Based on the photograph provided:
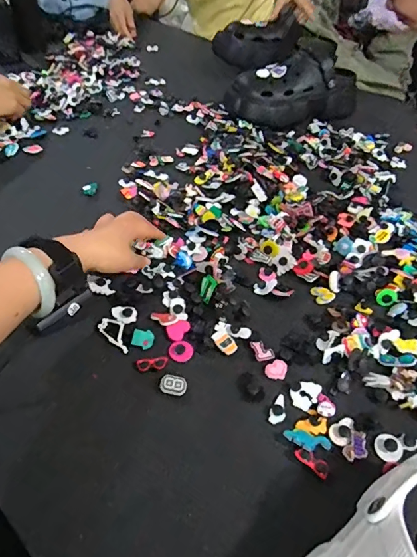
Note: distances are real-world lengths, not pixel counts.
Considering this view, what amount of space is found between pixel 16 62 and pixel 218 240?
2.585 feet

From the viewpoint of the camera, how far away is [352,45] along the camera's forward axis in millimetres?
2315

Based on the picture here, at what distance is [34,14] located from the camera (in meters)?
1.010

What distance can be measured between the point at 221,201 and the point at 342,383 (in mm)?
328

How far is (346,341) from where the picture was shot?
1.477 feet

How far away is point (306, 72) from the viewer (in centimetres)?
75.6

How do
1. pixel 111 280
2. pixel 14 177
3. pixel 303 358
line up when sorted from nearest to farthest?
pixel 303 358 → pixel 111 280 → pixel 14 177

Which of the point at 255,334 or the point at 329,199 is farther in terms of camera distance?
the point at 329,199

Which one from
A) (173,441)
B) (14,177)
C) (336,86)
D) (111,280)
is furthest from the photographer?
(336,86)

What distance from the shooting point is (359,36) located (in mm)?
2397

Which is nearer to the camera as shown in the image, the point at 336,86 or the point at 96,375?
the point at 96,375

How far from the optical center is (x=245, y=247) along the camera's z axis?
21.71 inches

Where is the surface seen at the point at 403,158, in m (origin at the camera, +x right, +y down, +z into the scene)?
(0.361, -0.222, 0.754)

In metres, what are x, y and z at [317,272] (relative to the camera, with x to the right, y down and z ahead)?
(0.142, -0.007, 0.528)

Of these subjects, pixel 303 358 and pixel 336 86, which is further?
pixel 336 86

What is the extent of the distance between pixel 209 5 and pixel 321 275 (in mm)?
1128

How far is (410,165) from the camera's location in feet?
2.427

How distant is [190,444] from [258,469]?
0.220ft

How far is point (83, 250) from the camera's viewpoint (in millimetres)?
424

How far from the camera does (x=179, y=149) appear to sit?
2.390ft

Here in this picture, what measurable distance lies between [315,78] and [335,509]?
2.361 ft

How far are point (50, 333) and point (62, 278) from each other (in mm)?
66

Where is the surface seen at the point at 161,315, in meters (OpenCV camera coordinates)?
(-0.055, 0.043, 0.472)
